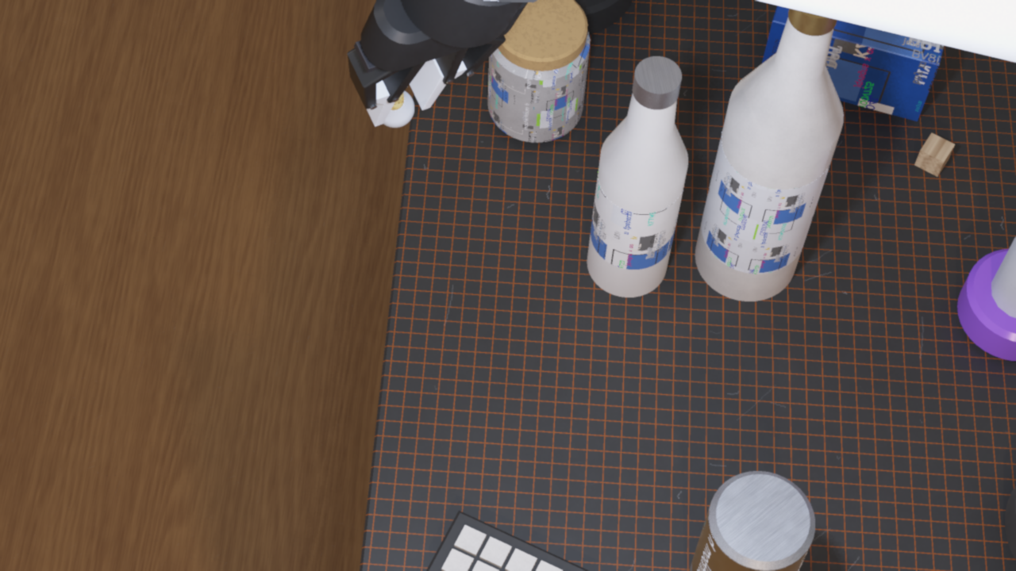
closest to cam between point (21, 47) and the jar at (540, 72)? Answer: jar at (540, 72)
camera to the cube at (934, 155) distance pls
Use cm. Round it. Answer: 134
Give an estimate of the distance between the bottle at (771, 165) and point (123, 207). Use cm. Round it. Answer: 146
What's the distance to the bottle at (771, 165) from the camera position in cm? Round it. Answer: 114
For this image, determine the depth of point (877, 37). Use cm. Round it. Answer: 133
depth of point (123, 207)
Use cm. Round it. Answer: 242
